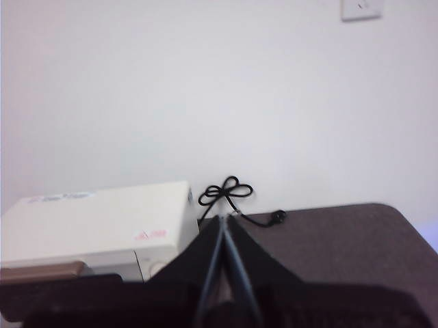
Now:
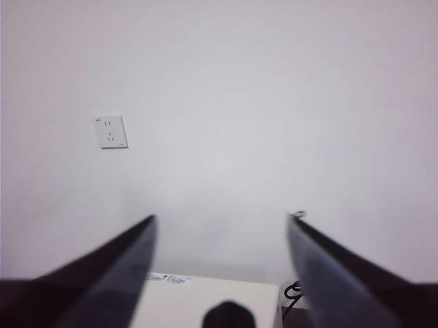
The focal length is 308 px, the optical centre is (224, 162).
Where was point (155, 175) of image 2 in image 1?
[39, 94]
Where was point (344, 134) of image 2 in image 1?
[239, 28]
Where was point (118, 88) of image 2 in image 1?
out of view
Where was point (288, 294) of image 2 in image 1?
[202, 201]
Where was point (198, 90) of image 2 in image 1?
out of view
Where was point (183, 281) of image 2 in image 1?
[86, 195]
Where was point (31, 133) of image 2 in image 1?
out of view
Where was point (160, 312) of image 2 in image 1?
[60, 223]
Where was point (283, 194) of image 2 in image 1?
[187, 101]
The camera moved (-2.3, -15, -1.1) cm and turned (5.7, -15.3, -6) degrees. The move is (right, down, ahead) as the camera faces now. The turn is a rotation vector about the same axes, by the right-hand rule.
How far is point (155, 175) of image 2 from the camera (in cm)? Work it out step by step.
In image 1: (39, 94)
Lens distortion: small
With the camera's turn undone = (39, 94) rotated by (-5.7, 15.3, 6) degrees = (145, 119)
Disparity in y = 119 - 175 = -56 px
Pixels from centre = 119 - 162 = -43 px
Depth = (focal length * move down - pixels from centre * move ahead) / disparity = (308 * (-15) - (-43) * (-1.1)) / (-56) = (-4620 - 47.3) / (-56) = -4667.3 / (-56) = 83.3 cm
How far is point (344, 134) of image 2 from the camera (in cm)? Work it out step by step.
In image 1: (239, 28)
Lens distortion: small
With the camera's turn undone = (239, 28) rotated by (-5.7, 15.3, 6) degrees = (335, 64)
Disparity in y = 64 - 134 = -70 px
Pixels from centre = 64 - 162 = -98 px
Depth = (focal length * move down - pixels from centre * move ahead) / disparity = (308 * (-15) - (-98) * (-1.1)) / (-70) = (-4620 - 107.8) / (-70) = -4727.8 / (-70) = 67.5 cm
